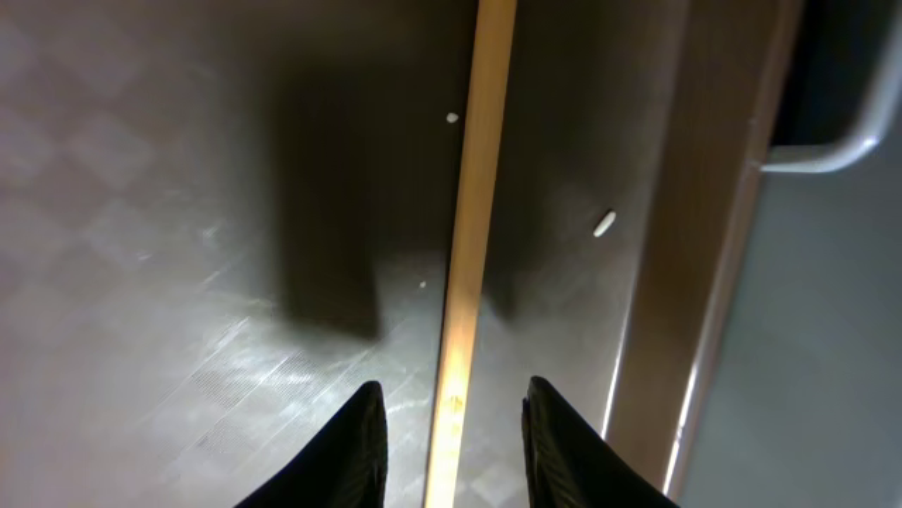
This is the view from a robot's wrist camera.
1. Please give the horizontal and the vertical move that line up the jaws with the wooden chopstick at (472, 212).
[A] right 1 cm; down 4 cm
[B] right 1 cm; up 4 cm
B
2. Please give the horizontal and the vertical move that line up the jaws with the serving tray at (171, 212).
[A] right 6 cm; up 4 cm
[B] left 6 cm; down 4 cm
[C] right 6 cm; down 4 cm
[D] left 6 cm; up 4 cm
D
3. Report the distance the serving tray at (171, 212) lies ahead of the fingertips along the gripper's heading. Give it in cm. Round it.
2 cm
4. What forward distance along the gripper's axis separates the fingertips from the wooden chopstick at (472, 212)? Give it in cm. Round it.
3 cm
